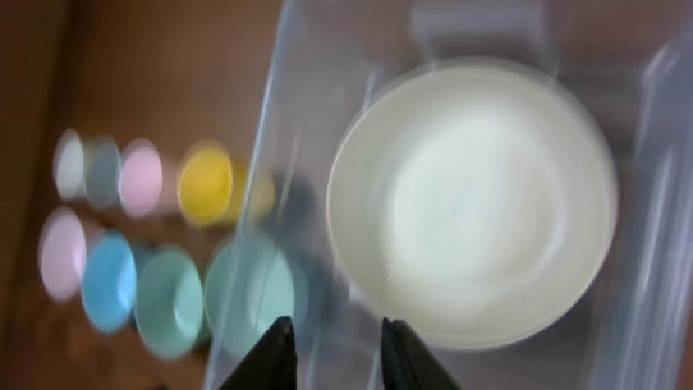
<question>Compute the depth of the cream bowl at pixel column 474, row 198 in camera coordinates. Give it in cm.</question>
<answer>34.1</answer>
<question>How much distance separates the camera from the container at pixel column 660, row 211? Give it in cm.</question>
<answer>30.2</answer>
<question>Is the surface at column 513, row 376 further back in the scene than the surface at column 182, row 284?</question>
<answer>nope</answer>
